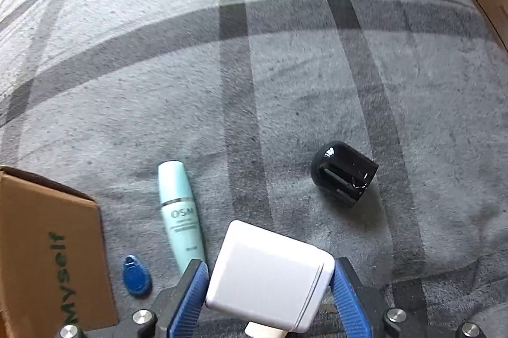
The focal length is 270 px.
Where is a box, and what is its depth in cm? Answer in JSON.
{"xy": [46, 263], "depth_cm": 12.1}
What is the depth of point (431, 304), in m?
0.18
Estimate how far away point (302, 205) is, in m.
0.20
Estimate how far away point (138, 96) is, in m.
0.21
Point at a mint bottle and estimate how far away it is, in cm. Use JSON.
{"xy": [182, 215], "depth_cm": 18.1}
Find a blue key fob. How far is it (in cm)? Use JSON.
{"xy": [136, 278], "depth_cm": 18.8}
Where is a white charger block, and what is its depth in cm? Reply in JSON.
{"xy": [271, 276], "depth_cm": 10.5}
